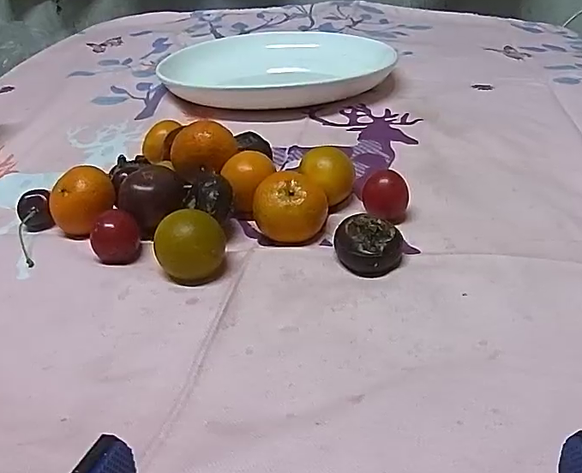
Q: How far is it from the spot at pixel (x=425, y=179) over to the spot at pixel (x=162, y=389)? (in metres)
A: around 0.231 m
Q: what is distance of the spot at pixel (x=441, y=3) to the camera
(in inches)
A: around 47.2 in
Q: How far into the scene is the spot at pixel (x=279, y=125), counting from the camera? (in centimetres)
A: around 44.9 cm
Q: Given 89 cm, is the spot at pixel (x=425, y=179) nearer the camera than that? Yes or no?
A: yes
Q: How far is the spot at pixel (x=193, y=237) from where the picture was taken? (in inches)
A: around 10.4 in
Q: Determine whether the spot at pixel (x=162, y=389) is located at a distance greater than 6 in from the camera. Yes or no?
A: yes
